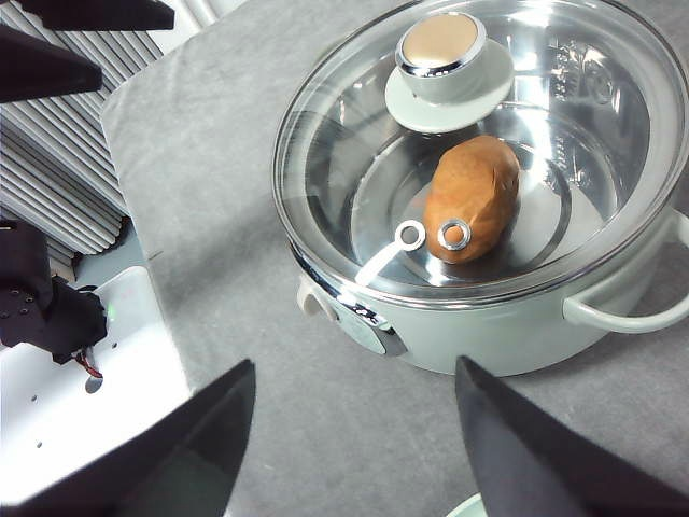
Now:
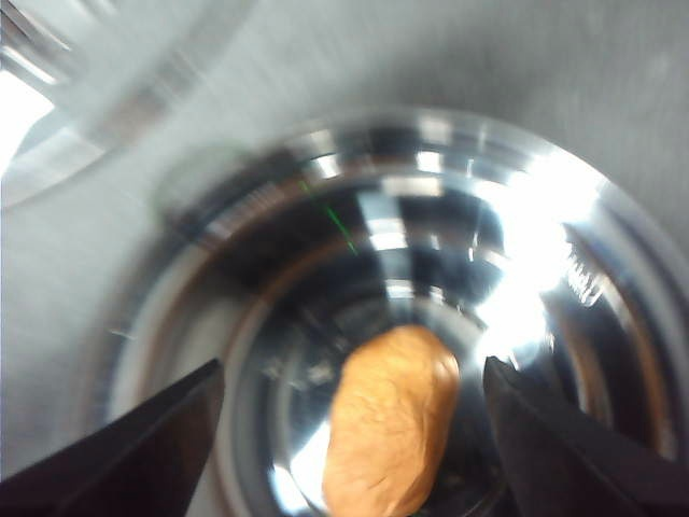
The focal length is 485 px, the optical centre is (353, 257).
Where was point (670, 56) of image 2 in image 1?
out of view
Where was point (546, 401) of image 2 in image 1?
on the gripper
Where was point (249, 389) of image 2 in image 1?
[369, 211]
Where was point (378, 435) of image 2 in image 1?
[463, 181]
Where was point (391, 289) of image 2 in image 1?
hidden
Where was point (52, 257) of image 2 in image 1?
[220, 168]
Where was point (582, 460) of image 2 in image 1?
on the gripper
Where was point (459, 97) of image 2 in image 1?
hidden
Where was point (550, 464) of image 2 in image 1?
on the gripper
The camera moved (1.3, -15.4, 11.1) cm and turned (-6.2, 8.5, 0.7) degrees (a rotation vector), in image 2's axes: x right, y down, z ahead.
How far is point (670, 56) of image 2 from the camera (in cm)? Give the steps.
Match in image 1: out of view, so can't triangulate
Depth by eye ≈ 35.5 cm
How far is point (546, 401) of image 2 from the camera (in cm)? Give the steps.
Match in image 1: it moves with the camera, so can't triangulate
Depth by eye ≈ 10.1 cm
